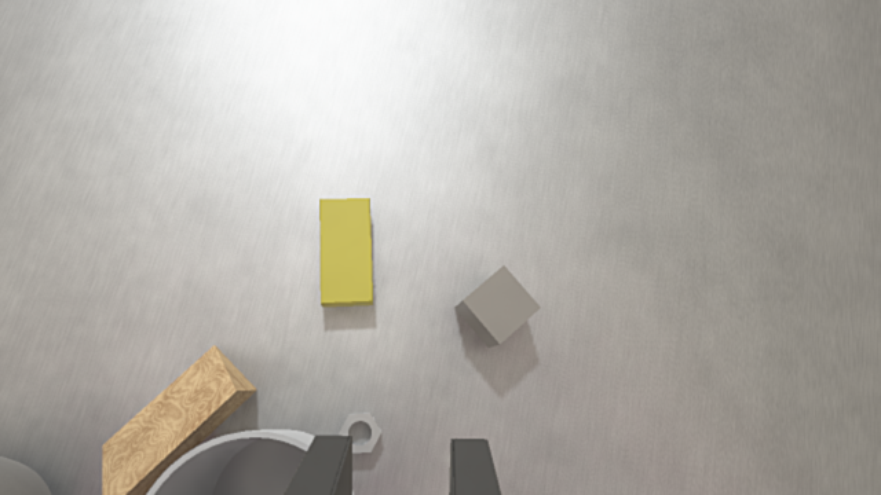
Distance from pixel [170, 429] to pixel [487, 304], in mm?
163 millimetres
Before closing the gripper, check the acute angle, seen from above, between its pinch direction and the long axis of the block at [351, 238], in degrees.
85°
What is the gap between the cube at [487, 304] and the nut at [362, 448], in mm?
73 millimetres
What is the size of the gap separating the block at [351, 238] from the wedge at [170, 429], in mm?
54 millimetres
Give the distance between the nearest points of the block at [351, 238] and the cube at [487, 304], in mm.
46 millimetres
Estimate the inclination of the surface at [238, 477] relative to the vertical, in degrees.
90°
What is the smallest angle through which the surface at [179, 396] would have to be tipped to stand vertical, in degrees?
34°
